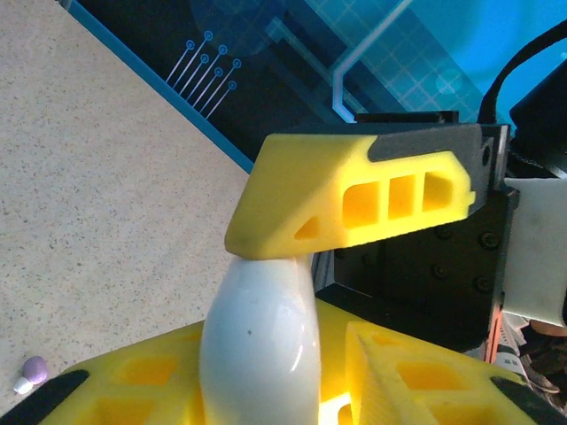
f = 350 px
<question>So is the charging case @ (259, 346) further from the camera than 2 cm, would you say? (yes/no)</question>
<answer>yes</answer>
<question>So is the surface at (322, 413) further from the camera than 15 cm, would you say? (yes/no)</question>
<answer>no</answer>
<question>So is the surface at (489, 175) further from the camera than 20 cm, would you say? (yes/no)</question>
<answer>no</answer>
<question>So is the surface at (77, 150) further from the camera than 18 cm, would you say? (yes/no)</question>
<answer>yes</answer>
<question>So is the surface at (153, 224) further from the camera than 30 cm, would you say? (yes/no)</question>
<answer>yes</answer>
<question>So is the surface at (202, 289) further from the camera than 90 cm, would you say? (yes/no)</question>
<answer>no</answer>
